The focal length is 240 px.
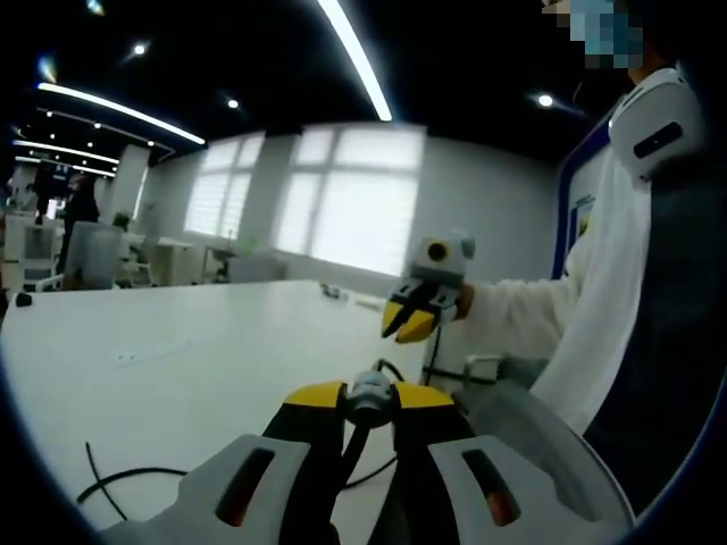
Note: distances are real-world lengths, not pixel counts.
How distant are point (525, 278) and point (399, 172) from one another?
5.804 ft

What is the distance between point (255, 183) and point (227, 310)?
8.795 ft

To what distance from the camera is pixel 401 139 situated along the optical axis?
2.42 meters

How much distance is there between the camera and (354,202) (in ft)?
8.48

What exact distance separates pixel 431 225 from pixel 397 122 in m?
1.33

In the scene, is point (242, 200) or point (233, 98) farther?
point (242, 200)

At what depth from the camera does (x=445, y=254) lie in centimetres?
29.5

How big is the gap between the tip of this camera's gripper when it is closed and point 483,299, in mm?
281

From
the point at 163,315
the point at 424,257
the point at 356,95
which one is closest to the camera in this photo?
the point at 424,257

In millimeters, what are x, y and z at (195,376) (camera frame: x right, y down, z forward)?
(-380, 228, 399)

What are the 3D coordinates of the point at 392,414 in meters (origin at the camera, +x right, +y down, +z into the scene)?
(0.011, 0.062, 0.092)

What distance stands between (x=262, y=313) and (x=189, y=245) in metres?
2.69

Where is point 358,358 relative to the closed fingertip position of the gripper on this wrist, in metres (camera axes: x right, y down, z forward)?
(-0.031, 0.218, 0.639)

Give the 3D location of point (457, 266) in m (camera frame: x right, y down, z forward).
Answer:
(0.115, -0.010, 0.291)

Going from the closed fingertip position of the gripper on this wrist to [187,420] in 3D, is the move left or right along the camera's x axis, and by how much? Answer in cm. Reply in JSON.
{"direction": "left", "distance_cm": 31.2}

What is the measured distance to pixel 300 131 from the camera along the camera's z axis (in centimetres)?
271.9

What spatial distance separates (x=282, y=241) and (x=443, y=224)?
1901 millimetres

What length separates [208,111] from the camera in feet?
8.21

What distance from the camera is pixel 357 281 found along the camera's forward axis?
8.561 ft

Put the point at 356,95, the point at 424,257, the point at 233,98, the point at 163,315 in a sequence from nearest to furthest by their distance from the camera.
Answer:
the point at 424,257
the point at 163,315
the point at 233,98
the point at 356,95

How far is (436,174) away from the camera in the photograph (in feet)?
7.64

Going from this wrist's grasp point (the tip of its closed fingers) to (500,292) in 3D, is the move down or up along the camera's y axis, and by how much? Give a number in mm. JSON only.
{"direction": "up", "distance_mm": 30}

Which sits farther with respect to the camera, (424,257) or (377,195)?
(377,195)

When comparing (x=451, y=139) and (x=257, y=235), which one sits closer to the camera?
(x=451, y=139)

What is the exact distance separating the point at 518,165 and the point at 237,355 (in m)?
2.90

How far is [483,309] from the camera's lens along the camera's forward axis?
0.33m

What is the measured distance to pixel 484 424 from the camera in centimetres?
22.3
